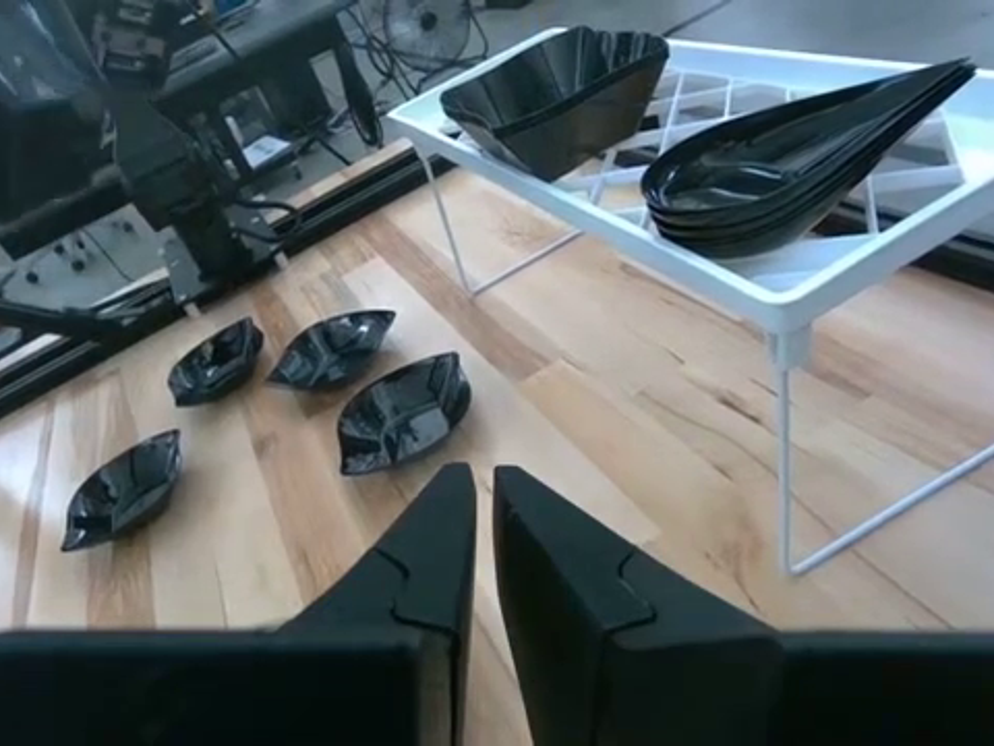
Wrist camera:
In terms of depth, which comes first from the camera: the glossy black leaf-shaped mini plate seen at (121, 498) or the white lattice tray?
white lattice tray
how big is the glossy black leaf-shaped mini plate seen at (121, 498) lengthwise
(Unit: mm)
90
Not the pixel distance, the real one: how far is the white lattice tray seen at (990, 152) from the glossy black leaf-shaped mini plate seen at (121, 498), in mm?
493
